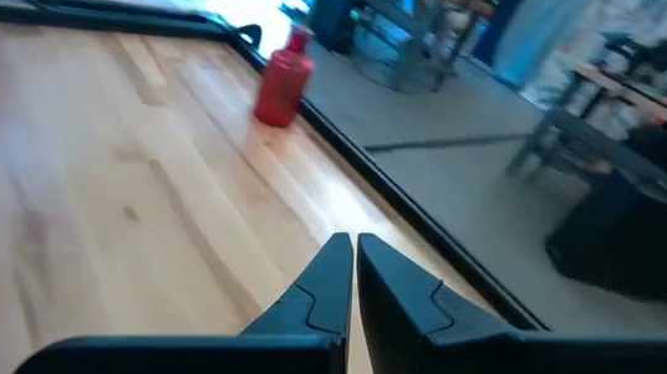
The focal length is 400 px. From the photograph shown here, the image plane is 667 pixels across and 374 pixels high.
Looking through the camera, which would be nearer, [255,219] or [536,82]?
[255,219]

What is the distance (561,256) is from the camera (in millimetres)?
2133

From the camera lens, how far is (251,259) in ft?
1.136

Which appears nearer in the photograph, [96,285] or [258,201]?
[96,285]

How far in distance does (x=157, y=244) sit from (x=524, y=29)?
17.369ft

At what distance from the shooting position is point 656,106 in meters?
2.181

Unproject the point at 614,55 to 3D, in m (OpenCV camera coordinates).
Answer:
(1.851, -0.870, 2.688)

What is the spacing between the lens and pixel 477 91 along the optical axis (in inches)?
170.64

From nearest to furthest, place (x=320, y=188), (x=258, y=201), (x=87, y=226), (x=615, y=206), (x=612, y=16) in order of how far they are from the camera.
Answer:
(x=87, y=226)
(x=258, y=201)
(x=320, y=188)
(x=615, y=206)
(x=612, y=16)

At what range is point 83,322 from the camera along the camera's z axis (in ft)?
0.834

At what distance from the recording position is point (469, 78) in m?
4.595

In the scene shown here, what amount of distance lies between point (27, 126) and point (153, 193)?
0.138 metres

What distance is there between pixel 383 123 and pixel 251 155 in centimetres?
242.3

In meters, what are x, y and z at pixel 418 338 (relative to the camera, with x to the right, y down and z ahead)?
(0.013, 0.023, 0.062)

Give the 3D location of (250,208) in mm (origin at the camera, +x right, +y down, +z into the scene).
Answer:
(-81, 20, 394)

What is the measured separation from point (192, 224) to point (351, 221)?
0.166m

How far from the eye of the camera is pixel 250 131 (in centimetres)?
50.3

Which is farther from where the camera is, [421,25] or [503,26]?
[503,26]

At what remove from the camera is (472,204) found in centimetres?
237.3

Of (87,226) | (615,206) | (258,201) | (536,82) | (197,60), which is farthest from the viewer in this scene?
(536,82)

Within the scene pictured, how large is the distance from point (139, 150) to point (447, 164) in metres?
2.463

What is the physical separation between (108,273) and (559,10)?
529.2 centimetres

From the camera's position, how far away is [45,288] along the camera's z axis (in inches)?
10.26
